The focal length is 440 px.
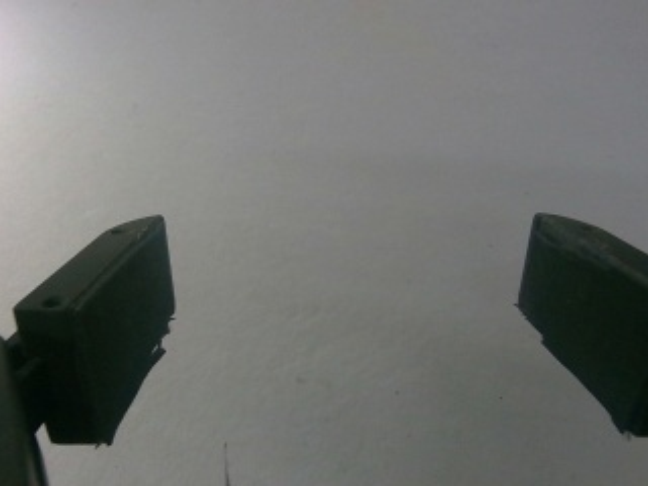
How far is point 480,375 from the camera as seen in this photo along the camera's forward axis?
0.12m

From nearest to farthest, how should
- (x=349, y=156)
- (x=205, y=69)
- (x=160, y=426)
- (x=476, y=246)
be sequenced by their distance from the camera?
(x=160, y=426)
(x=476, y=246)
(x=349, y=156)
(x=205, y=69)

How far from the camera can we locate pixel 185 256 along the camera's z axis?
150mm

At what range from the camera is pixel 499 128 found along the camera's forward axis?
168 millimetres

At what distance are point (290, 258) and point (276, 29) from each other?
12.9 centimetres

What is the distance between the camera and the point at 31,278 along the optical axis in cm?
15.0

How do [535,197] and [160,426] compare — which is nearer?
[160,426]

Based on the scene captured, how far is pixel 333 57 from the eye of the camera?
0.651ft

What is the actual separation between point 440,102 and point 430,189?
4.5 centimetres

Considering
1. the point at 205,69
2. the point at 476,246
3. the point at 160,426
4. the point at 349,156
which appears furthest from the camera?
the point at 205,69

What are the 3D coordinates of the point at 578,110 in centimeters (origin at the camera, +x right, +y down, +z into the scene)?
(9.8, -5.1, 17.0)

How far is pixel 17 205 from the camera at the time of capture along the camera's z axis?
0.17 m

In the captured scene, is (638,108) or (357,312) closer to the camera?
(357,312)

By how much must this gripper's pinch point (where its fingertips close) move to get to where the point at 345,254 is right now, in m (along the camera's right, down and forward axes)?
(0.000, -0.003, 0.033)

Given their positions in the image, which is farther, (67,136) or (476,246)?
(67,136)

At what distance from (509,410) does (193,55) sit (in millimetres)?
196

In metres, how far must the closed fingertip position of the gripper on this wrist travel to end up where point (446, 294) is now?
0.04

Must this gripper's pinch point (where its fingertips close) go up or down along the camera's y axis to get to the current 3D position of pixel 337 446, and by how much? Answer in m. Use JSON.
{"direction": "down", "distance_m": 0.047}

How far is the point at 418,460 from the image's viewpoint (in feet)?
0.37

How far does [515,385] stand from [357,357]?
1.71 inches

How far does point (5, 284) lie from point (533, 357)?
17.2cm

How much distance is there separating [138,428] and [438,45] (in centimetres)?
18.9

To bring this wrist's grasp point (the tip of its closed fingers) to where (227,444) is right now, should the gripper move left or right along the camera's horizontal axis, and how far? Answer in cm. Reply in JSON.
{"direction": "left", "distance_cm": 3.3}

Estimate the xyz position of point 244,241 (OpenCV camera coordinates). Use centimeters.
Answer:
(-2.8, 0.0, 15.1)

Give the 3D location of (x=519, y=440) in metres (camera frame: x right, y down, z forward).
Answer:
(0.050, 0.051, 0.113)

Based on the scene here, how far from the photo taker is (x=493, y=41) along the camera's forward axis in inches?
7.66

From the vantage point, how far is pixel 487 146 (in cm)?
16.4
